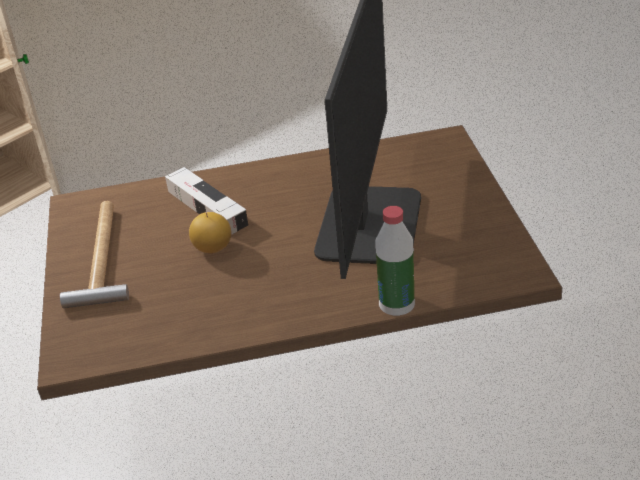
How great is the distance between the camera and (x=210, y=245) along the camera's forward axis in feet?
5.399

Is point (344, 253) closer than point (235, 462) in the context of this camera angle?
Yes

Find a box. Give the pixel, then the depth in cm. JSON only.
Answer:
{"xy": [205, 198], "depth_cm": 175.5}

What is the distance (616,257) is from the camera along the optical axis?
2559mm

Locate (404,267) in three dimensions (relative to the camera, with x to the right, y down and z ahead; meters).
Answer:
(0.130, 0.042, 1.459)

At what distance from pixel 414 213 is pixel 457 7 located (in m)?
2.381

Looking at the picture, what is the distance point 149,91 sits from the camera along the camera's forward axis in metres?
3.527

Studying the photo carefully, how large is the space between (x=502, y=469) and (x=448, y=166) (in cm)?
68.2

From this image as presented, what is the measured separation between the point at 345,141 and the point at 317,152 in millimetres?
523

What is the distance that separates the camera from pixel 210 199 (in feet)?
5.744

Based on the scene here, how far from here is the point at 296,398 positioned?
7.386 ft

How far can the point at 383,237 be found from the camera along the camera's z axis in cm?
143.9

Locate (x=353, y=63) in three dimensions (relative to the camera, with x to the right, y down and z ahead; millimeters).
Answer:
(51, -267, 1433)

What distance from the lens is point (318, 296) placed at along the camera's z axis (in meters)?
1.568

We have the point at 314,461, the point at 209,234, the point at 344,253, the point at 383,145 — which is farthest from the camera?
the point at 314,461

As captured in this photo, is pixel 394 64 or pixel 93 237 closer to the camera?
pixel 93 237

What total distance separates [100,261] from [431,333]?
3.313ft

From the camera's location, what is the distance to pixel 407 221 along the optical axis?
1693mm

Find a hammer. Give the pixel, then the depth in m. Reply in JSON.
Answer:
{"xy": [98, 269], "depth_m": 1.634}
